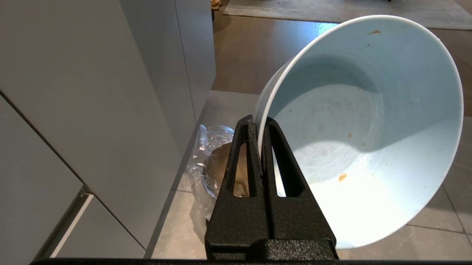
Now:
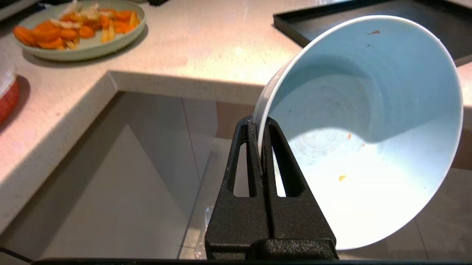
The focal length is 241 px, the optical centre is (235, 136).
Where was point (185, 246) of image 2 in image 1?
[179, 190]
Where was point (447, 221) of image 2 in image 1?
[465, 167]
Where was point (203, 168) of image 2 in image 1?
[199, 110]
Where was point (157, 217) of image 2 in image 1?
[143, 119]
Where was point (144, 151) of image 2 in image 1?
[127, 13]
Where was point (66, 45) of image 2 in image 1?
out of view
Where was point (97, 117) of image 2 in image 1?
out of view
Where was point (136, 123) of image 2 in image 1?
out of view
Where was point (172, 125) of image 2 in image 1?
[163, 16]
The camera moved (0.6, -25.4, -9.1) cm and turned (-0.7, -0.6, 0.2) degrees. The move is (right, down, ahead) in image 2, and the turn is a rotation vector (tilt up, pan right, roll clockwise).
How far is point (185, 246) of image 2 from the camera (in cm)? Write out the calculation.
Match in image 1: (179, 190)
Lens distortion: small
Without the rotation = (179, 190) rotated by (0.7, 0.6, -0.2) degrees = (182, 187)
Parallax in y = 187 − 246 = -59 px
Pixels from centre = 187 − 136 = 51 px
Depth = (focal length × move down − pixels from centre × move ahead) ÷ parallax = (241 × (-25.4) − 51 × (-9.1)) ÷ (-59) = (-6121.4 − (-464.1)) ÷ (-59) = -5657.3 ÷ (-59) = 95.9 cm
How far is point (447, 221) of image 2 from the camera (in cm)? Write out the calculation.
Match in image 1: (465, 167)
Lens distortion: small
Without the rotation = (465, 167) rotated by (0.7, 0.6, -0.2) degrees = (470, 163)
Parallax in y = 163 − 221 = -58 px
Pixels from centre = 163 − 136 = 27 px
Depth = (focal length × move down − pixels from centre × move ahead) ÷ parallax = (241 × (-25.4) − 27 × (-9.1)) ÷ (-58) = (-6121.4 − (-245.7)) ÷ (-58) = -5875.7 ÷ (-58) = 101.3 cm
